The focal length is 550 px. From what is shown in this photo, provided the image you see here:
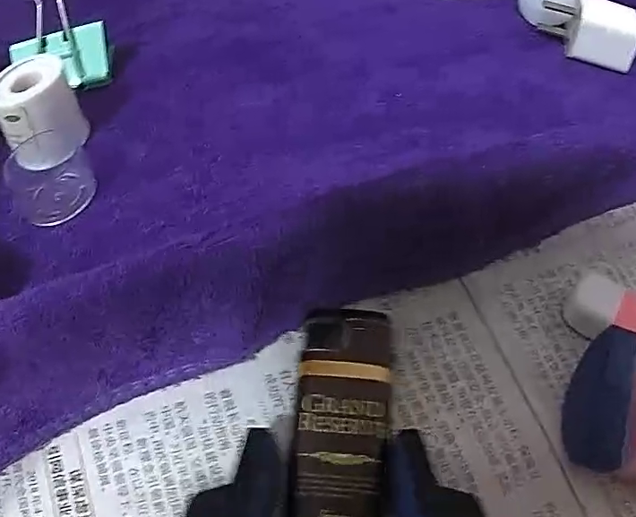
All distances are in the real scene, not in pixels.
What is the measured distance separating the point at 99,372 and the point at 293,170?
8.5cm

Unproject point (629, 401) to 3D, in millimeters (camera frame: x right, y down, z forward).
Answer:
(71, 32, 108)

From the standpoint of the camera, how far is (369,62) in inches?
8.08

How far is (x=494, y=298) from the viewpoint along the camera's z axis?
148 mm

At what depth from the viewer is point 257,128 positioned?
0.599ft

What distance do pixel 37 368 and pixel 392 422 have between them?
85 mm

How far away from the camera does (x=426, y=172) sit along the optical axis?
0.123 meters

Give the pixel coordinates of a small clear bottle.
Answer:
(41,137)

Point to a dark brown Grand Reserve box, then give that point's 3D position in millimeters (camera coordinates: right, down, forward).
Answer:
(343, 455), at (5, 43, 114)

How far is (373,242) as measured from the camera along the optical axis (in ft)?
0.411

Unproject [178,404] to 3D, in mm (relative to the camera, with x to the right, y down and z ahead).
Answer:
(-35, 36, 131)

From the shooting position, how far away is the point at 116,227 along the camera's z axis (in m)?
0.158

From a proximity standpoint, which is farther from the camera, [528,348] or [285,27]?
[285,27]

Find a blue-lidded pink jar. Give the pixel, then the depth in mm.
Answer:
[632,410], 107 mm

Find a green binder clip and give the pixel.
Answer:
[68,47]

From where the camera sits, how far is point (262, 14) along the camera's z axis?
22.8cm

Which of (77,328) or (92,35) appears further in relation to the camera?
(92,35)

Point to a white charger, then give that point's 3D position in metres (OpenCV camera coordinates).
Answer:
(597, 30), at (0.117, -0.100, 0.198)

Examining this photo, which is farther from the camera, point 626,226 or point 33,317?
point 626,226

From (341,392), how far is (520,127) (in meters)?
0.120

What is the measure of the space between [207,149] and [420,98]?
7.8 centimetres

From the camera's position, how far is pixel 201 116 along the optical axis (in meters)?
0.187

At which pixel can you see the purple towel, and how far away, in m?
(305, 133), 0.181 m
